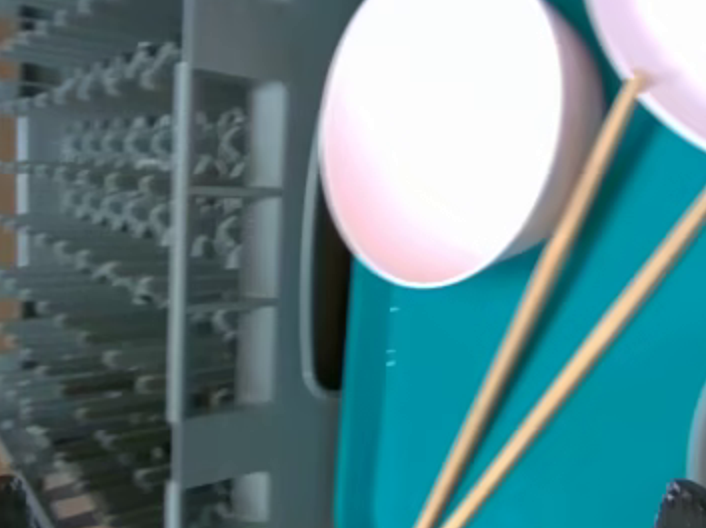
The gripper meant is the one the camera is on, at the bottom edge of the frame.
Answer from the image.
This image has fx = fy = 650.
1. Along the gripper's axis, how far is the chopstick seen at (583, 195) ahead of the jaws?
13.8 centimetres.
2. to point at the chopstick seen at (583, 195) how must the gripper move in left right and up down
Right: 8.1 centimetres, up: 0.5 centimetres.
